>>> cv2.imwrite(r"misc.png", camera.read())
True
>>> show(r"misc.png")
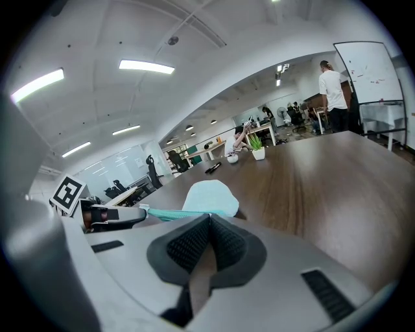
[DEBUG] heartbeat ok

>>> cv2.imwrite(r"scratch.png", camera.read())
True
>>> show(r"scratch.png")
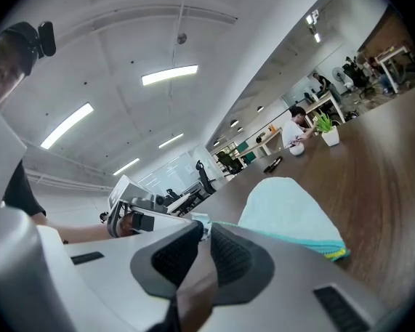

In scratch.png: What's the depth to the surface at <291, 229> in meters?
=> 0.14 m
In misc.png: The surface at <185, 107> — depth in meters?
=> 3.20 m
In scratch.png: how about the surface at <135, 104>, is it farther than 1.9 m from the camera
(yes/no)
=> yes
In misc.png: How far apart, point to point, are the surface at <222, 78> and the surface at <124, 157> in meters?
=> 5.21 m
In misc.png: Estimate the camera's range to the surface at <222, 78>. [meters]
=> 2.16 m
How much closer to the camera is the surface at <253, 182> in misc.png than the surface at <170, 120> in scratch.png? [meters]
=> 4.13 m
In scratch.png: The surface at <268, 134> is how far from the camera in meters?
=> 2.26 m
